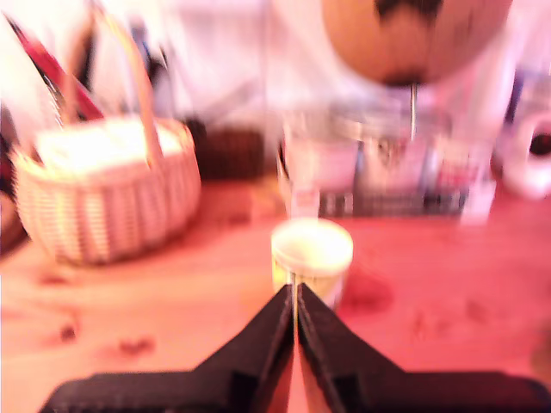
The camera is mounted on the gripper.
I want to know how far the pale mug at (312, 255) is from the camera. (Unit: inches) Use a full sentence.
The camera sees the pale mug at (312, 255) at a depth of 17.2in.

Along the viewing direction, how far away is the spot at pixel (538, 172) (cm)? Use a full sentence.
The range from the camera to the spot at pixel (538, 172) is 66.8cm.

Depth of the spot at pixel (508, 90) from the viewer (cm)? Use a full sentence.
The camera sees the spot at pixel (508, 90) at a depth of 71.3cm.

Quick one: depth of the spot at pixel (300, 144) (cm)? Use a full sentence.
Measured from the camera, the spot at pixel (300, 144) is 52.9cm away.

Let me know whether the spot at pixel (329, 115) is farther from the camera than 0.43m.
Yep.

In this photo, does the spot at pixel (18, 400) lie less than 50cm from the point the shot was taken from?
Yep.

